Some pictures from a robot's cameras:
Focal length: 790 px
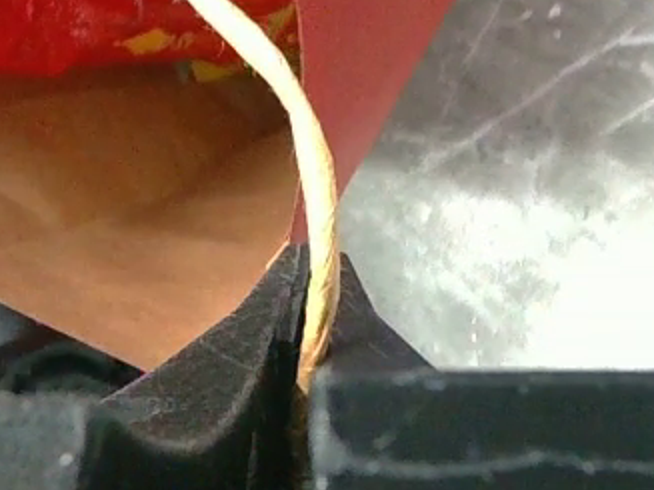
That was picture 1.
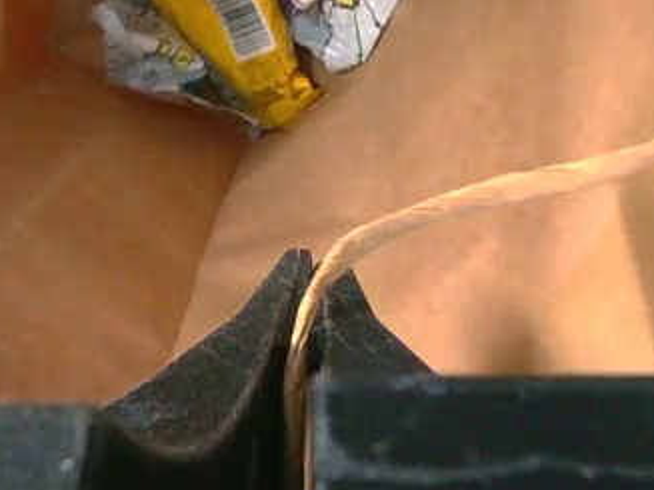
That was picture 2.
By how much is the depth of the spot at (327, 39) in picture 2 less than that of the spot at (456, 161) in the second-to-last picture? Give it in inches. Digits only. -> 2.1
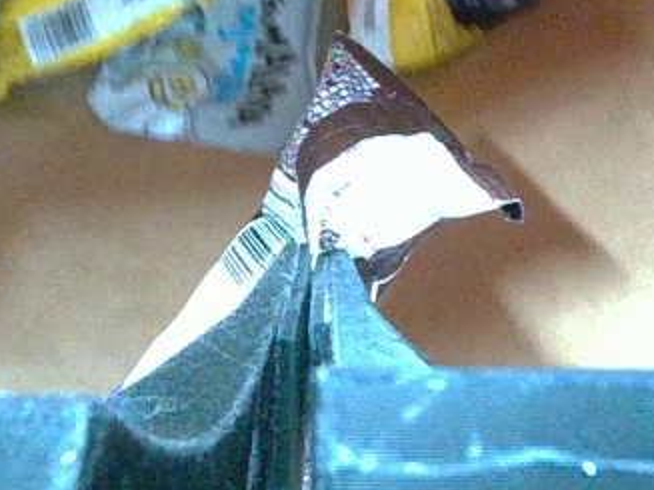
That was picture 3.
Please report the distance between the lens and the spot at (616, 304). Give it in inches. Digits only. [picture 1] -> 12.3
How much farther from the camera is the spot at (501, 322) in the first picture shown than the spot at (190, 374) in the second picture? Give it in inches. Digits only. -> 10.2
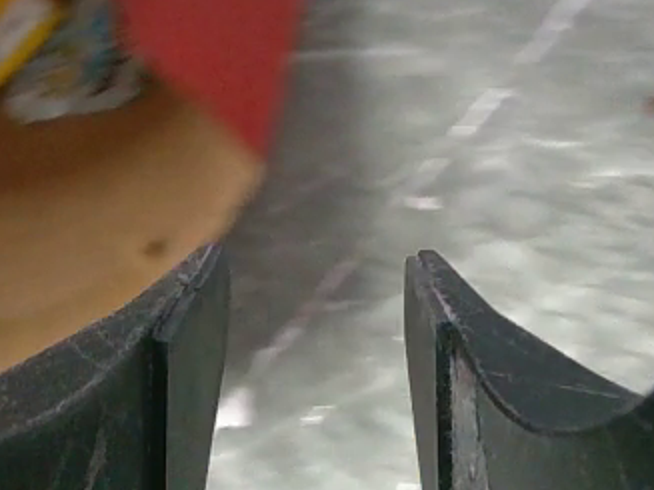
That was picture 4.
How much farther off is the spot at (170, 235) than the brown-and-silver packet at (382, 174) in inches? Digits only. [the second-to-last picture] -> 6.5
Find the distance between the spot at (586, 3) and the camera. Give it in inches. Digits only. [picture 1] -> 12.2
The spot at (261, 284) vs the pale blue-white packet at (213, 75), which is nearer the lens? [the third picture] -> spot at (261, 284)
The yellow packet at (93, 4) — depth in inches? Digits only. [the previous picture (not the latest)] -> 13.1
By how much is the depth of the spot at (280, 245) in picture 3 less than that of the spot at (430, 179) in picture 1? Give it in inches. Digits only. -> 8.2
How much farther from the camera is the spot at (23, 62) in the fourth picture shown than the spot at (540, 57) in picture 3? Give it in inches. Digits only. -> 6.6
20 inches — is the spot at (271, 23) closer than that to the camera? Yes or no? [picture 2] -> Yes.
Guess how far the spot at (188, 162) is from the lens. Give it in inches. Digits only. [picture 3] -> 13.0
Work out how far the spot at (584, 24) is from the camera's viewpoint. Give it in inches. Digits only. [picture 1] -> 12.3
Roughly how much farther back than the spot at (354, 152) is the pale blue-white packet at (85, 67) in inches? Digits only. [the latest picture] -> 3.5
